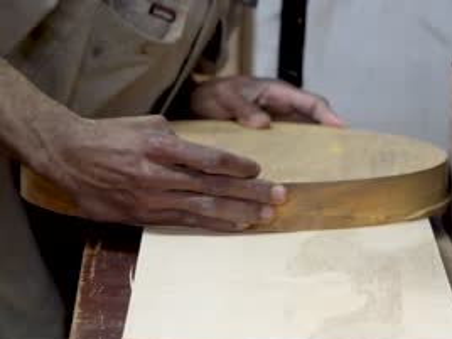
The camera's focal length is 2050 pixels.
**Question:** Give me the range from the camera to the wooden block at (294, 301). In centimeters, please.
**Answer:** 151.4 centimeters

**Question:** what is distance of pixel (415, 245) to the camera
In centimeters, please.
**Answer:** 166.0 centimeters

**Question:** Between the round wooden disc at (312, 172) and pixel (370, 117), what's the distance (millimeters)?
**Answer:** 761 millimeters

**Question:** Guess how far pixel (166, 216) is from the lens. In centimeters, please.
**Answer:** 166.9 centimeters

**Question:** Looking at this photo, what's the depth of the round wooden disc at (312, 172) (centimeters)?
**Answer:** 171.3 centimeters

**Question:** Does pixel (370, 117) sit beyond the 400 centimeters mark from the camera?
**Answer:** no

